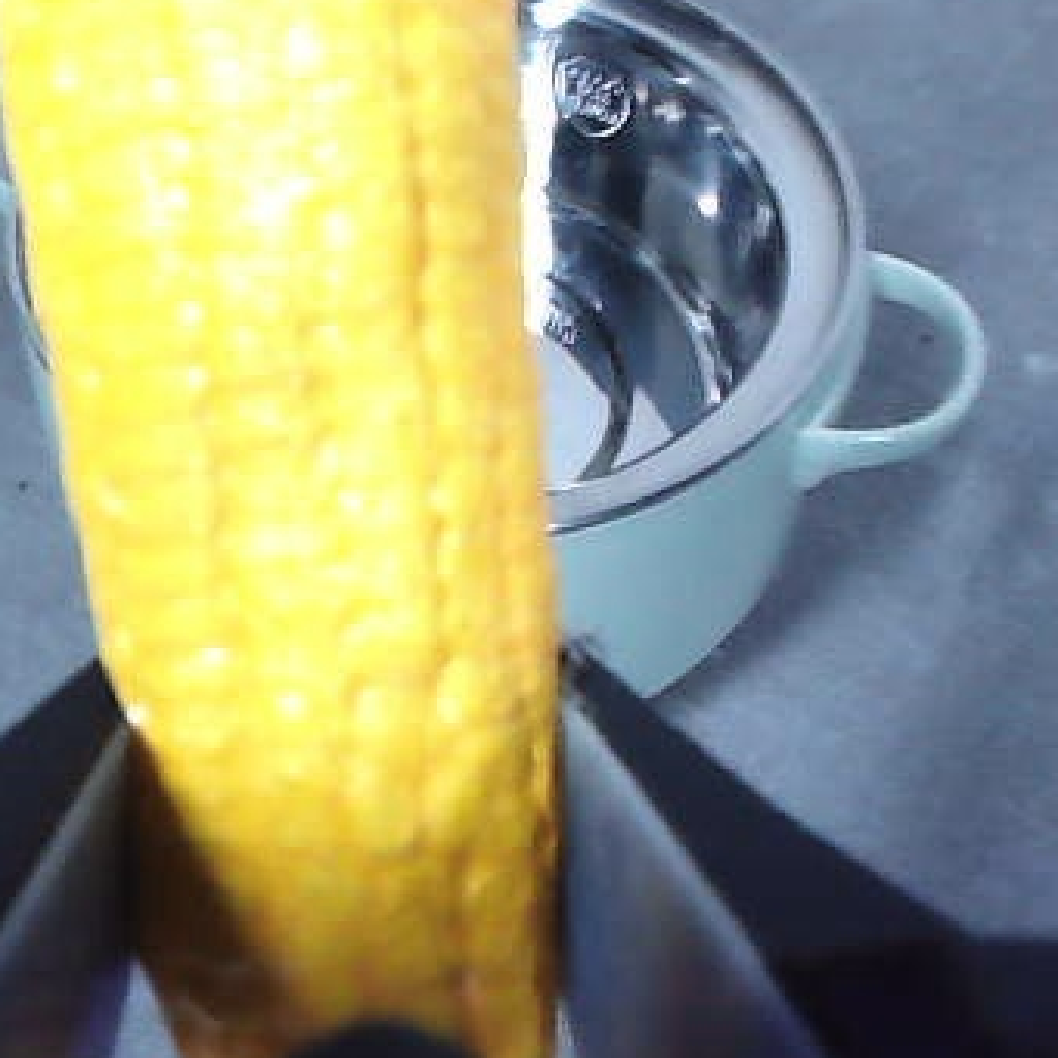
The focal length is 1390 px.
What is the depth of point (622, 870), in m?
0.098
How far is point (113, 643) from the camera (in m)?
0.107
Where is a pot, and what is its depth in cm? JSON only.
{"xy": [681, 262], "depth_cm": 44.3}
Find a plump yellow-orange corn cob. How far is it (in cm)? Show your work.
Pixel: (280, 342)
Endpoints: (56, 432), (539, 401)
Apparent size = sqrt((539 - 56)**2 + (432 - 401)**2) = 484 px
Physical size ~ 3.6 cm
Distance from the camera = focal length * physical size / apparent size = 1390 * 3.6 / 484 = 10.3 cm
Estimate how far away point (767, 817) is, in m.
0.096
